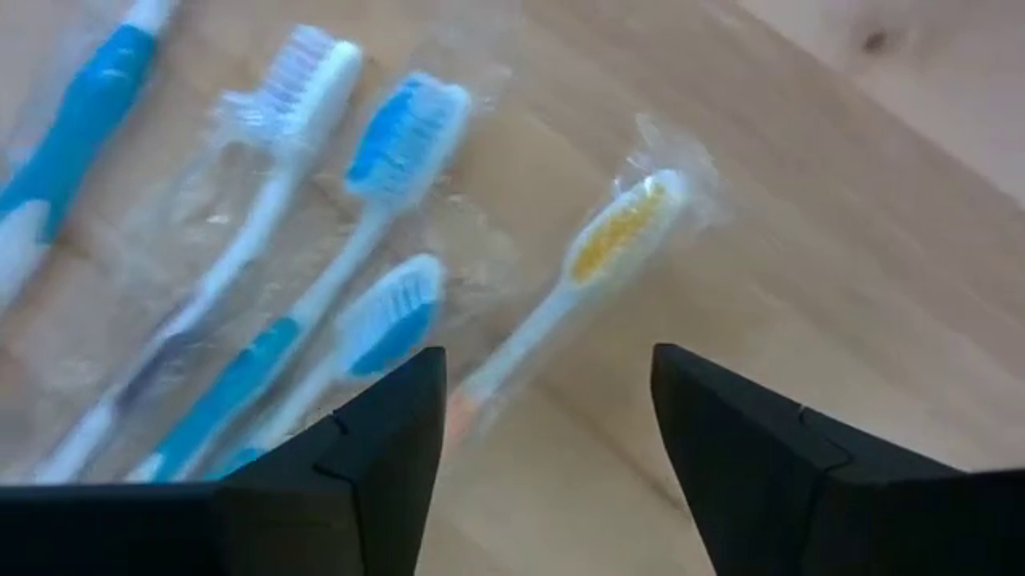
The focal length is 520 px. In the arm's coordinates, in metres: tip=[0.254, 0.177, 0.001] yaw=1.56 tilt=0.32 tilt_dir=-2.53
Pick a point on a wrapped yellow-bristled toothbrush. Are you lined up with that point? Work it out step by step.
Wrapped yellow-bristled toothbrush: at (564, 296)
Where the gripper would land: (565, 354)
Error right in the image: about 0.000 m
Error up in the image: about 0.014 m
Image right, in the arm's axes = (cos(yaw), sin(yaw)) = (cos(1.56), sin(1.56)) = (0.011, 1.000)
Image up, in the arm's axes = (-sin(yaw), cos(yaw)) = (-1.000, 0.011)
Move = error right * image right + error up * image up = 0.000 * (0.011, 1.000) + 0.014 * (-1.000, 0.011) = (-0.014, 0.000) m
New position = tip + move = (0.254, 0.177) + (-0.014, 0.000) = (0.240, 0.177) m
Distance to move = sqrt((-0.014)^2 + 0.000^2) = 0.014 m
Lined up (within 0.02 m)? 0.014 < 0.02, so yes
